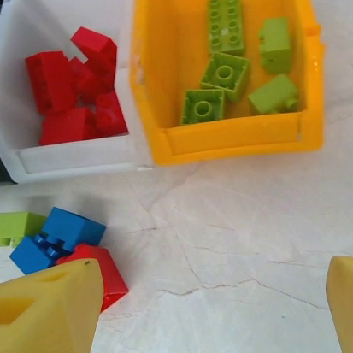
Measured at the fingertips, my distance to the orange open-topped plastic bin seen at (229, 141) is 0.144 m.
